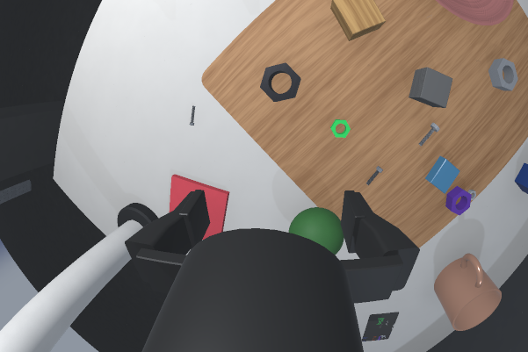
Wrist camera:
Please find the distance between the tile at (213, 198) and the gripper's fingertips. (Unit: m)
0.192
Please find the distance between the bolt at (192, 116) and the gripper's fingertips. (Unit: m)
0.202
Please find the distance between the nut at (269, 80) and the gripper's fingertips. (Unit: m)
0.164
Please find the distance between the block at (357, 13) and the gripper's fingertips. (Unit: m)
0.208
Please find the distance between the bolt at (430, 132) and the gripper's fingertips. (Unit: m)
0.222
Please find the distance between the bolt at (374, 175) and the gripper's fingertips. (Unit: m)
0.180
